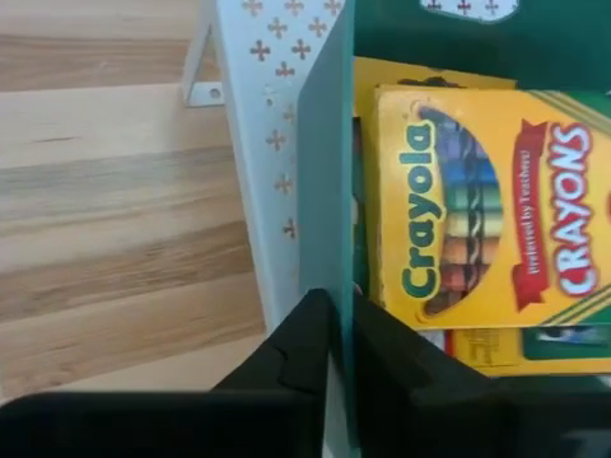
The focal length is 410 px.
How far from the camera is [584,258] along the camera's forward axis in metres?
0.124

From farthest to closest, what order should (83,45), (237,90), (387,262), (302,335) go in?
(83,45), (237,90), (387,262), (302,335)

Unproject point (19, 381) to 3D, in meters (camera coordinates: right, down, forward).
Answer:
(-0.166, 0.088, 0.233)

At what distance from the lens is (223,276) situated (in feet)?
0.923

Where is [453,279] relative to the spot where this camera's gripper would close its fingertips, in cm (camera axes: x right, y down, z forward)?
(3.5, -0.6, 1.0)

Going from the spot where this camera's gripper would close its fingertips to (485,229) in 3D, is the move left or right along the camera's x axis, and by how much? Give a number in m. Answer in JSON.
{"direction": "right", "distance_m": 0.045}

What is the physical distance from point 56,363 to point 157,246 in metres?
0.090

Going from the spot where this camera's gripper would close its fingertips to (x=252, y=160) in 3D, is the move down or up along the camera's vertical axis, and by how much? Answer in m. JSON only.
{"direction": "up", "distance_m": 0.045}

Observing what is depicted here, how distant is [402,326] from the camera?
0.269 feet

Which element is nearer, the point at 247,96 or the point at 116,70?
the point at 247,96

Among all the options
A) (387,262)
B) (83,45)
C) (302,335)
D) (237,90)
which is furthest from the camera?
(83,45)

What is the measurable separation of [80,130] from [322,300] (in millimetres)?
222

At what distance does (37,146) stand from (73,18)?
82 mm

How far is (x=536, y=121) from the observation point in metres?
0.126

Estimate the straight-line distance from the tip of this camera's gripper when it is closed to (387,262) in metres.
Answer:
0.020

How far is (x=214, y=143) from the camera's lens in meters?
0.280

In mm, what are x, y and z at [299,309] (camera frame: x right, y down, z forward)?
(-1, 18, 91)

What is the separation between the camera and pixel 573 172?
12.5 centimetres

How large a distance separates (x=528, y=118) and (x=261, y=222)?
0.304 ft

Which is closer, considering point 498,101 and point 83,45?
point 498,101

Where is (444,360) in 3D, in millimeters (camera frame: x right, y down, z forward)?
(23, 21, 67)

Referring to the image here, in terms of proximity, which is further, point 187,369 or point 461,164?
point 187,369

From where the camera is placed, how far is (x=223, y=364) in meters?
0.280

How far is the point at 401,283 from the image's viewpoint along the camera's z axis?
11.8 cm

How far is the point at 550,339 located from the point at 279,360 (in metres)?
0.107

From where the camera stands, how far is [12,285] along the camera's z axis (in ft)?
0.765

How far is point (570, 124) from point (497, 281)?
0.054m
